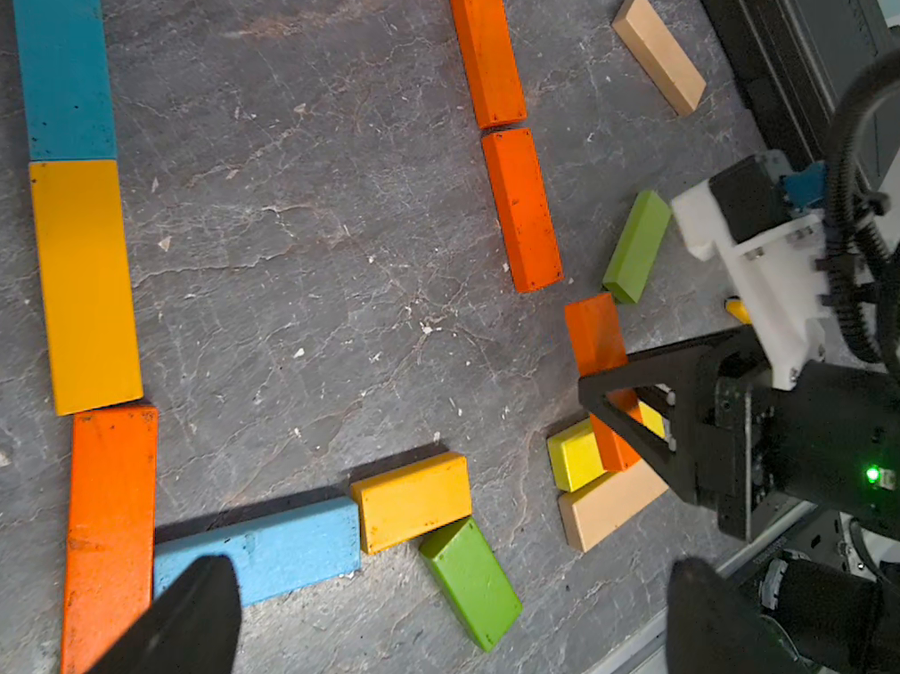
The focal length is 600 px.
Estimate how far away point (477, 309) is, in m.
0.342
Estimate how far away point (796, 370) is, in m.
0.257
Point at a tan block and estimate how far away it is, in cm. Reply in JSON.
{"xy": [658, 54], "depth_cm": 43.4}
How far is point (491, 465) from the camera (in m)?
0.336
